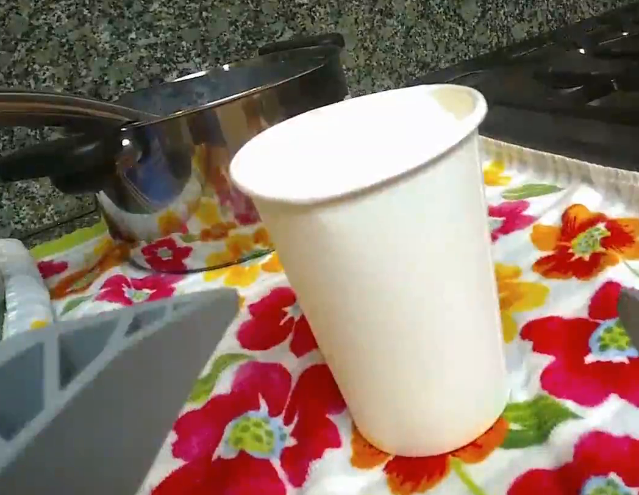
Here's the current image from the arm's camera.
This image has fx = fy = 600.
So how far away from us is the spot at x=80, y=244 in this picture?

Estimated at 50.9 centimeters.

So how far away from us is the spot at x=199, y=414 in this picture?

Estimated at 25.6 centimeters.

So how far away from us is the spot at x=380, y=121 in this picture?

Estimated at 21.1 centimeters.

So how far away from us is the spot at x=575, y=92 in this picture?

Estimated at 44.4 centimeters.

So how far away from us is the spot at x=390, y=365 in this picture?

Estimated at 18.1 centimeters.

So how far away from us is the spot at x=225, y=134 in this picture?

Estimated at 34.7 centimeters.

